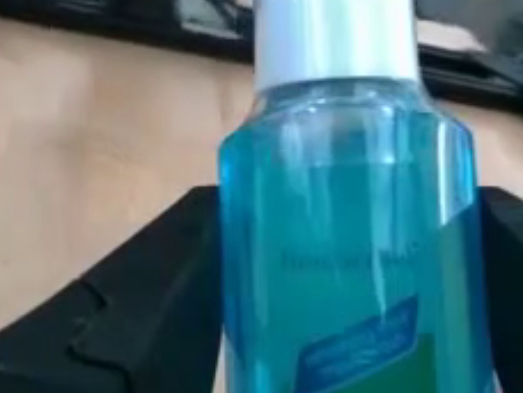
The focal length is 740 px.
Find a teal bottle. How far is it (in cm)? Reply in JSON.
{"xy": [349, 210], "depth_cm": 8.6}
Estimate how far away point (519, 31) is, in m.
3.172
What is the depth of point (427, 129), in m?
0.091
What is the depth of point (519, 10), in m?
3.351
